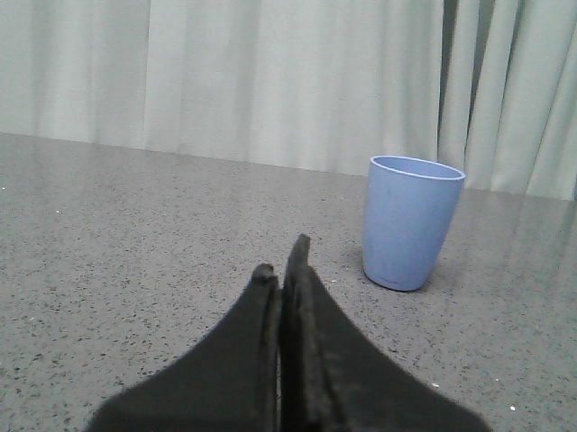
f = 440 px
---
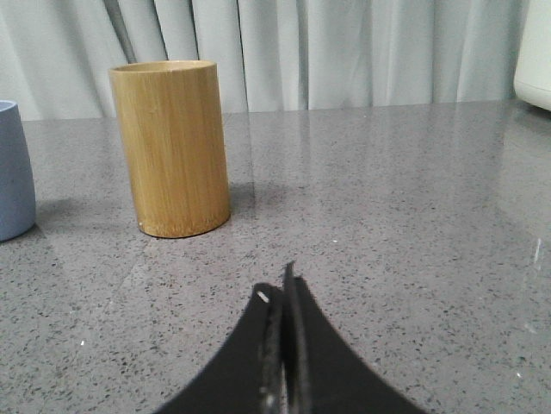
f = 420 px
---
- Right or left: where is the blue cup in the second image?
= left
